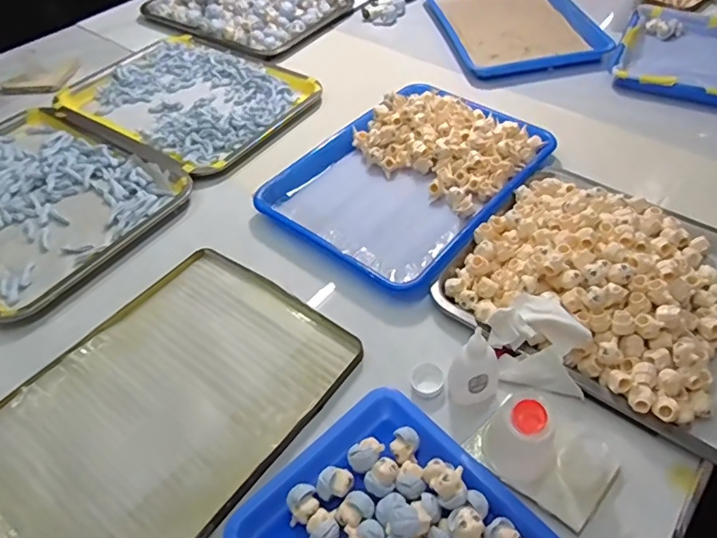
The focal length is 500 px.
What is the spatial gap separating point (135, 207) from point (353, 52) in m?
0.474

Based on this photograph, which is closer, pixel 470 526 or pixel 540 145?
pixel 470 526

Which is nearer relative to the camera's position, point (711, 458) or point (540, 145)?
point (711, 458)

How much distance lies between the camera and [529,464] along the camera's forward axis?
381 mm

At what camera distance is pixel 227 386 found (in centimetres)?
47.2

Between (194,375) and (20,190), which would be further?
(20,190)

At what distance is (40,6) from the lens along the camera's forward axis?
43.01 inches

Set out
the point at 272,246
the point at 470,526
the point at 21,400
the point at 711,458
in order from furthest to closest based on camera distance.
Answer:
the point at 272,246 → the point at 21,400 → the point at 711,458 → the point at 470,526

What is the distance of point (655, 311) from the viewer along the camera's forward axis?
1.395 ft

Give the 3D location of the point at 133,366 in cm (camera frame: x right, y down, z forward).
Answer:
(-21.1, 9.2, 49.7)

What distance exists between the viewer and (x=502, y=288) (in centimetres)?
48.7

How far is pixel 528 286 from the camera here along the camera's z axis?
1.534 ft

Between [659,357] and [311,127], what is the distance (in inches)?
21.84

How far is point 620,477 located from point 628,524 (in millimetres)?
34

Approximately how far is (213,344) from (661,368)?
41.2 centimetres

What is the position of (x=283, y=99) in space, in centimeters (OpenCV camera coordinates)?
(-10.9, -25.3, 76.7)

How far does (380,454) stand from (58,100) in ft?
2.410

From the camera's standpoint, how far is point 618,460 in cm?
38.6

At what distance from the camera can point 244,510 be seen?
38.2cm

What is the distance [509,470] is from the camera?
1.262 feet

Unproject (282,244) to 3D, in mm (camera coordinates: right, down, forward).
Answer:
(-84, -27, 581)

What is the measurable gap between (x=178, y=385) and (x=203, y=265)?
5.55 inches

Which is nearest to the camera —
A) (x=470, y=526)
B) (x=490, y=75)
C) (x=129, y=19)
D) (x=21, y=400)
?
(x=470, y=526)
